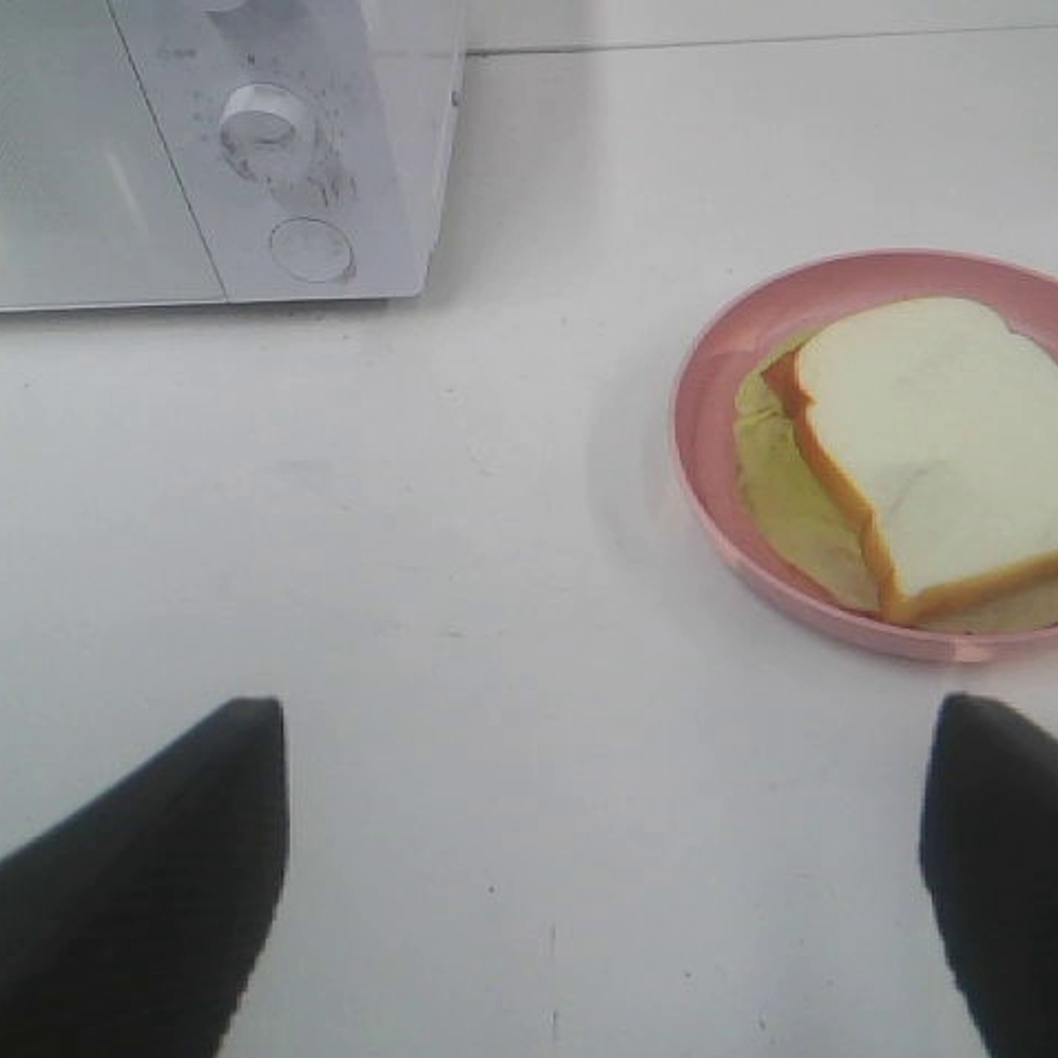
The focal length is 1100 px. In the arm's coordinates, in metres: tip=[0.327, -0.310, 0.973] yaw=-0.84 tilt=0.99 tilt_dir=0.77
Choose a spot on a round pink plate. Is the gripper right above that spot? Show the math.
Round pink plate: at (724, 379)
Spot straight below the gripper: below the image
Offset right in the image ≈ 0.043 m
Offset up in the image ≈ 0.273 m
Image right, in the arm's axes = (cos(yaw), sin(yaw)) = (cos(-0.84), sin(-0.84)) = (0.667, -0.745)
Image up, in the arm's axes = (-sin(yaw), cos(yaw)) = (0.745, 0.667)
Move = offset right · image right + offset up · image up = 0.043 · (0.667, -0.745) + 0.273 · (0.745, 0.667) = (0.232, 0.150) m
Target = tip + move = (0.327, -0.310) + (0.232, 0.150) = (0.559, -0.160) m
Length of the move = √(0.232² + 0.150²) = 0.276 m
Lined up (within 0.02 m)? 0.276 ≥ 0.02, so no
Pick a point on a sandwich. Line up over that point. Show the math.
Sandwich: at (974, 452)
Spot straight below the gripper: below the image
Offset right in the image ≈ 0.124 m
Offset up in the image ≈ 0.197 m
Image right, in the arm's axes = (cos(yaw), sin(yaw)) = (cos(-0.84), sin(-0.84)) = (0.667, -0.745)
Image up, in the arm's axes = (-sin(yaw), cos(yaw)) = (0.745, 0.667)
Move = offset right · image right + offset up · image up = 0.124 · (0.667, -0.745) + 0.197 · (0.745, 0.667) = (0.229, 0.039) m
Target = tip + move = (0.327, -0.310) + (0.229, 0.039) = (0.556, -0.271) m
Length of the move = √(0.229² + 0.039²) = 0.232 m
Lined up to begin with (within 0.02 m)? 0.232 ≥ 0.02, so no
